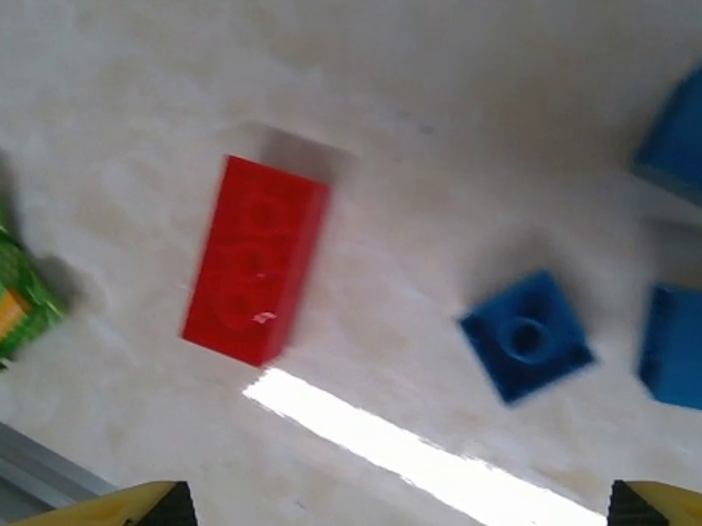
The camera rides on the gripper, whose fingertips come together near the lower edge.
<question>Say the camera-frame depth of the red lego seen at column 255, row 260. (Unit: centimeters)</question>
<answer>19.9 cm</answer>
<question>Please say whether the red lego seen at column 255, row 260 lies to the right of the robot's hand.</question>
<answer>no</answer>
